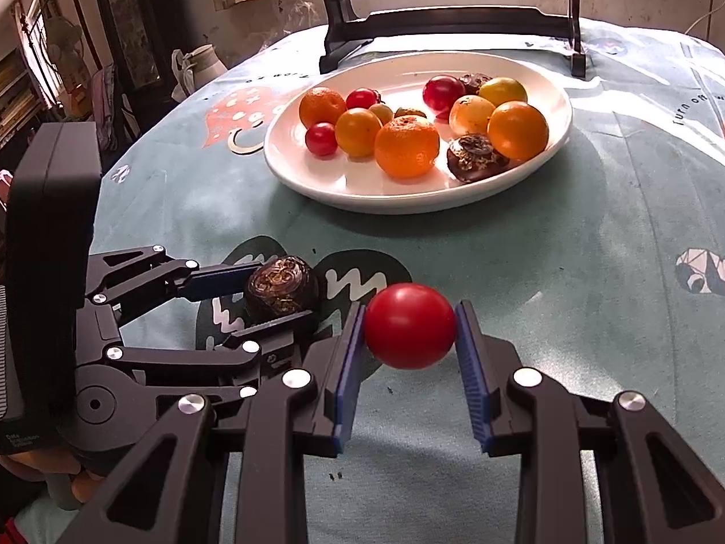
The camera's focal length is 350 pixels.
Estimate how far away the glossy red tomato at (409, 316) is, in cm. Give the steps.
Actual size ≈ 2.8 cm
Edge pixels: (409, 283), (409, 369)
Size in the image = 369 − 283 = 86 px
Distance = focal length × actual size ÷ size in the image = 350 × 2.8 ÷ 86 = 11.4 cm
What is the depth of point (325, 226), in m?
0.232
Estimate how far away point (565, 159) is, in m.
0.247
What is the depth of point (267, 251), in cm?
22.7
